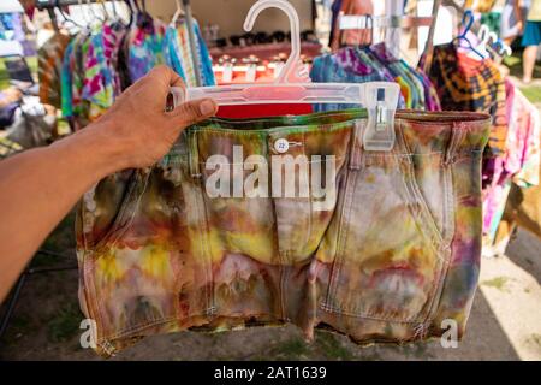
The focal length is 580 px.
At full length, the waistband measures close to 0.349 m.
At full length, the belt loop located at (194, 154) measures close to 0.057 m.
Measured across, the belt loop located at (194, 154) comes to 0.013 m.
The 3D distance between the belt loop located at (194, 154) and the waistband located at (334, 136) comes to 0.162 m.
